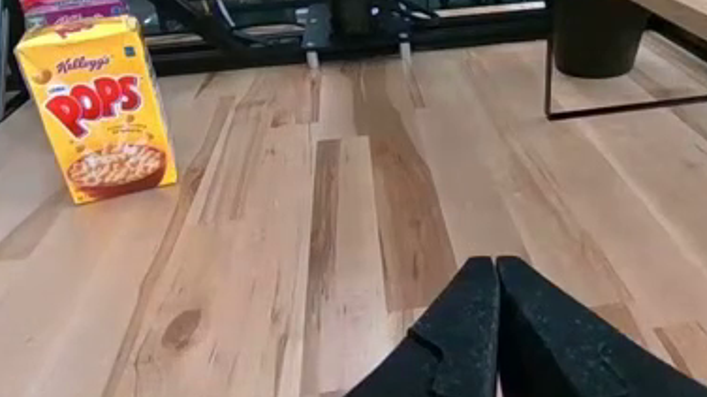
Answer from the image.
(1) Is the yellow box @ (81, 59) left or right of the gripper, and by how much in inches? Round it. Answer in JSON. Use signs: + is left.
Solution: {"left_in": 10}
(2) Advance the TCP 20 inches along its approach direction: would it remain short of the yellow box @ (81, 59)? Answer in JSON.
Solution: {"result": false}
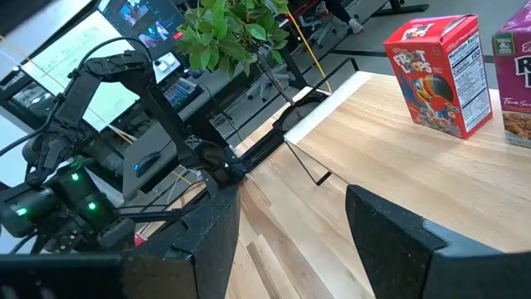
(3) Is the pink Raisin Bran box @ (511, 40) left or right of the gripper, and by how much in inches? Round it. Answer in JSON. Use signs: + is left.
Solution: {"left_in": -7}
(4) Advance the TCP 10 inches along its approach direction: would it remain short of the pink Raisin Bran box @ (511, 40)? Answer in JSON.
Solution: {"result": false}
